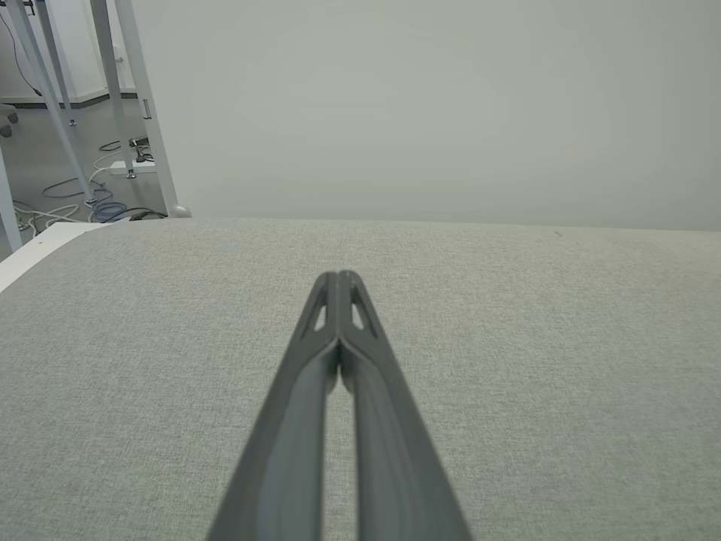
Depth of point <72, 64> from the viewer, in cm? Answer in JSON.
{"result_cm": 239.2}
Point <200, 207> vs point <697, 488>, which is nearer the lens? Answer in JSON.
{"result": "point <697, 488>"}
Which of point <604, 243> and point <432, 398> is at the front, depth-wise? Answer in JSON.
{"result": "point <432, 398>"}
Which is closest to the camera between point <7, 343> and point <46, 203>? Answer in JSON.
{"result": "point <7, 343>"}
